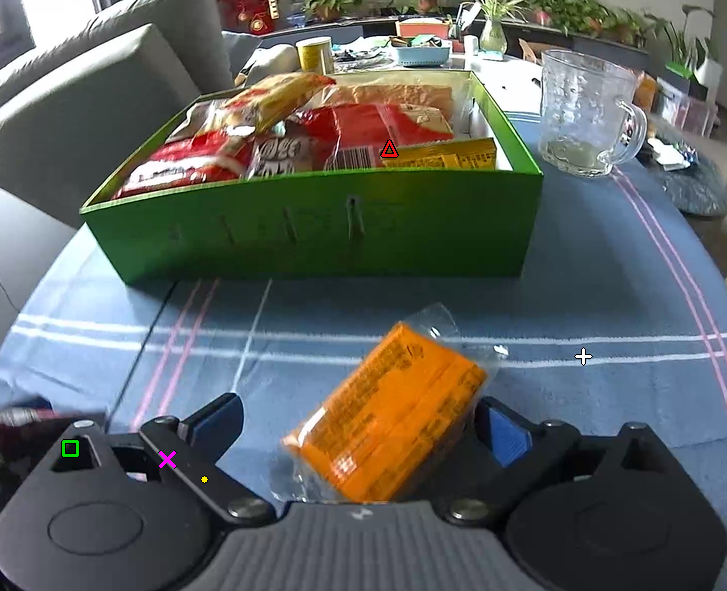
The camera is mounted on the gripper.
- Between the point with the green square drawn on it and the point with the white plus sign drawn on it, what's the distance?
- approx 205 mm
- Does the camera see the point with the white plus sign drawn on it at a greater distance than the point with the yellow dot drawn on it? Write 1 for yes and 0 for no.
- 1
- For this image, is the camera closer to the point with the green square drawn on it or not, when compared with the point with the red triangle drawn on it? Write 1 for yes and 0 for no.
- 1
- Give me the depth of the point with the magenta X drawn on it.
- The depth is 68 mm.
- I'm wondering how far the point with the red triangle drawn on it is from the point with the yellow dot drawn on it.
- Somewhere around 185 mm.
